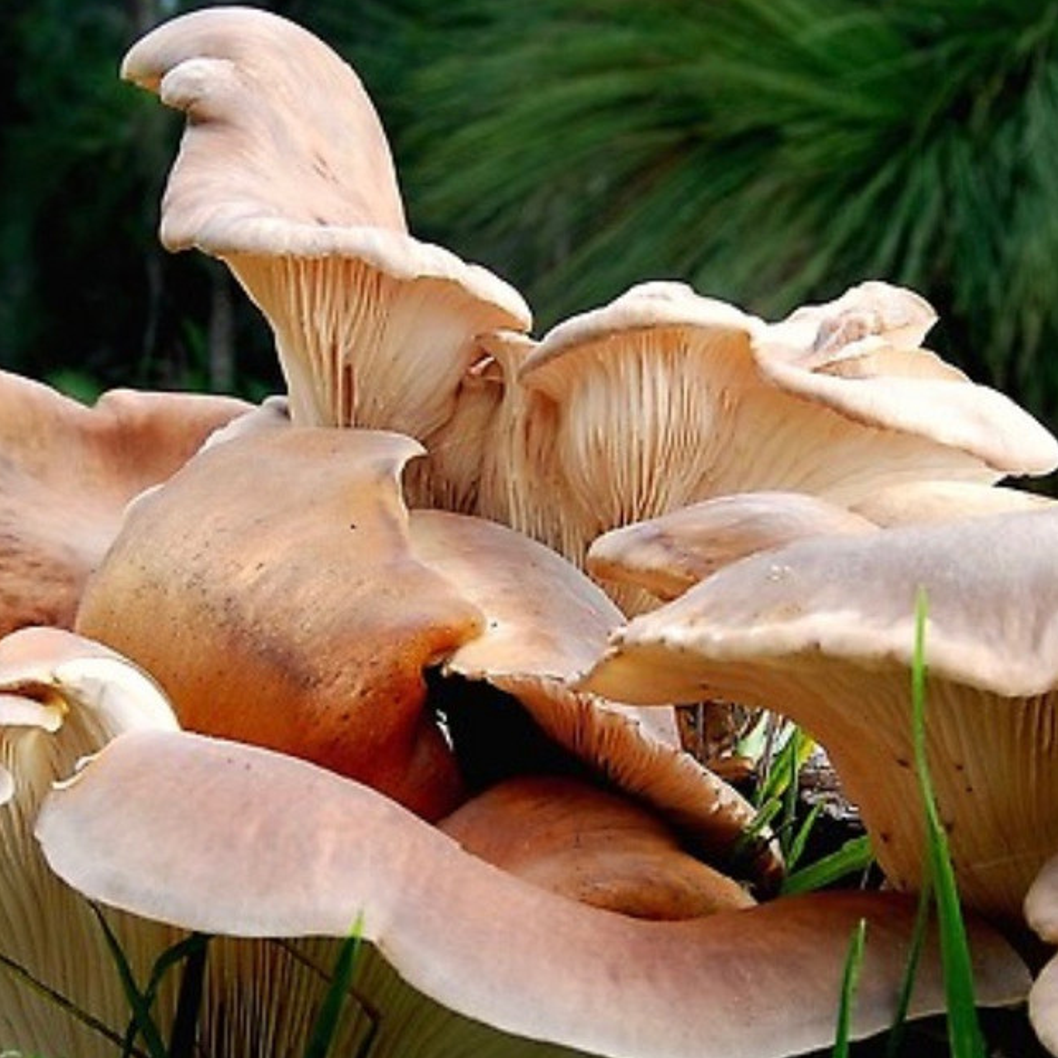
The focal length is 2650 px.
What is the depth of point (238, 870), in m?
0.328
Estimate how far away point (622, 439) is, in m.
0.456
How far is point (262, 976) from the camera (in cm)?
39.7
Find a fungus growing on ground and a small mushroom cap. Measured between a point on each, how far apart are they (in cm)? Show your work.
Fungus growing on ground: pixel (1047, 650), depth ≈ 32.1 cm
Small mushroom cap: pixel (477, 913), depth ≈ 33.9 cm
Offset in the image plane ≈ 7.7 cm
Depth offset = 33.9 - 32.1 = 1.8 cm
Total distance = sqrt(offset in the image plane^2 + depth offset^2) = sqrt(7.7^2 + 1.8^2) = 7.9 cm
